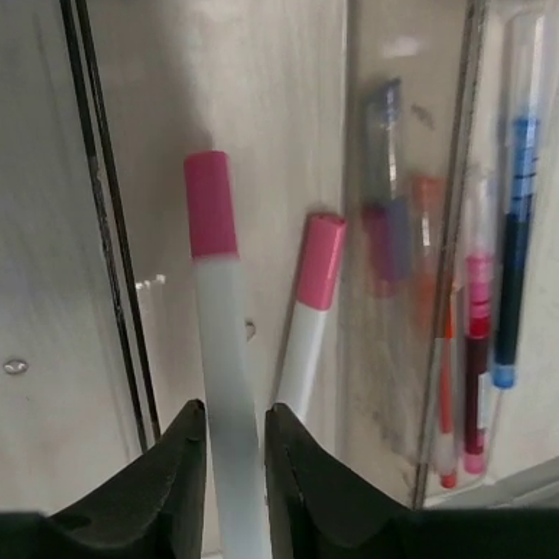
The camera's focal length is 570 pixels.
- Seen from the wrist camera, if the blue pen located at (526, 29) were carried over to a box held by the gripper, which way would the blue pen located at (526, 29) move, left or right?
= left
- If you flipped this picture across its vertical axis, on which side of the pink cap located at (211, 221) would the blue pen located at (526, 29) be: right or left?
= left
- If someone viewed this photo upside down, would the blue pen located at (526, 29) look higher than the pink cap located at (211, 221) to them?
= no
